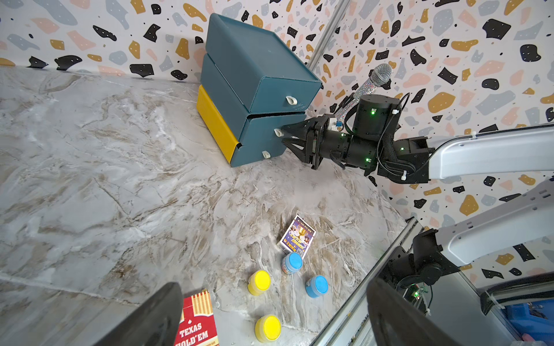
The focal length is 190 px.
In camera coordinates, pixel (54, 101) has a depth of 38 cm.
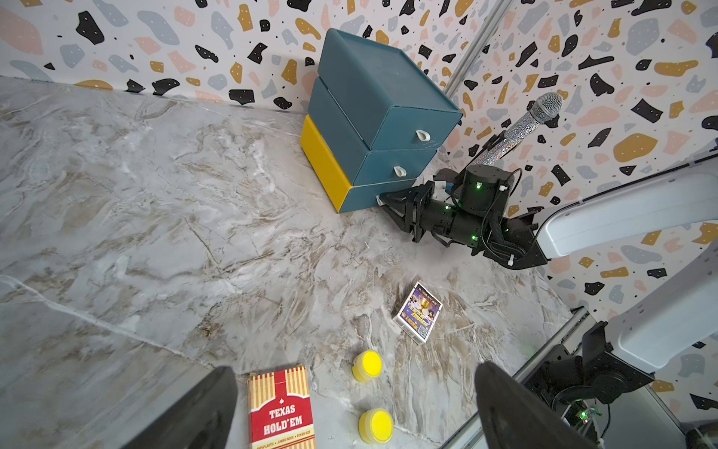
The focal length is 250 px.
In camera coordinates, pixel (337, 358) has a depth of 35 cm.
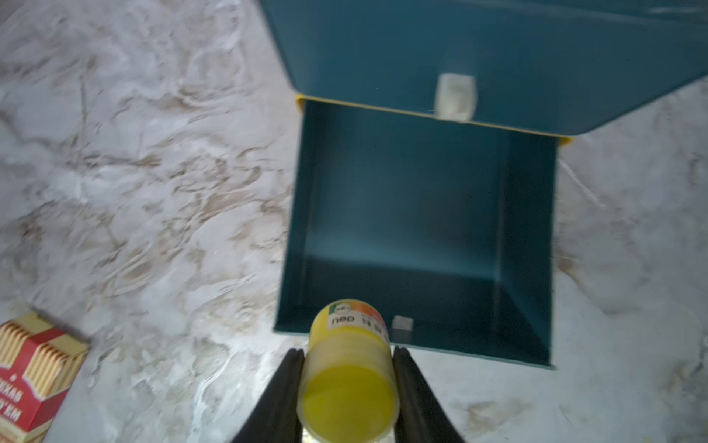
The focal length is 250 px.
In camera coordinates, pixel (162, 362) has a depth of 22 cm.
